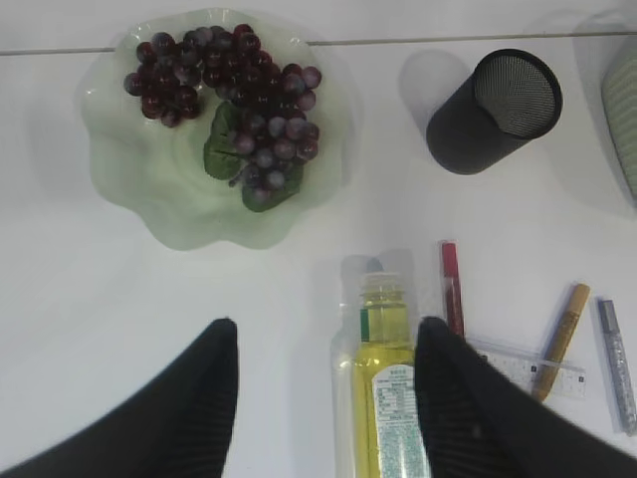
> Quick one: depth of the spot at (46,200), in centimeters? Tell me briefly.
From the lens, the spot at (46,200) is about 43.1 cm away.
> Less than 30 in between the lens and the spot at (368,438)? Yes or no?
yes
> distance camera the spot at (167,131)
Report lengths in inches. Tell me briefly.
The spot at (167,131) lies at roughly 18.1 in from the camera.
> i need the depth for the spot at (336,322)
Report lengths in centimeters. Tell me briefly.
The spot at (336,322) is at a depth of 45.3 cm.
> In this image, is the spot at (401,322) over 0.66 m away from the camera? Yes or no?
no
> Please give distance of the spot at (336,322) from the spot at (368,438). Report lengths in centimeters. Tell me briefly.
distance from the spot at (336,322) to the spot at (368,438) is roughly 10.4 cm
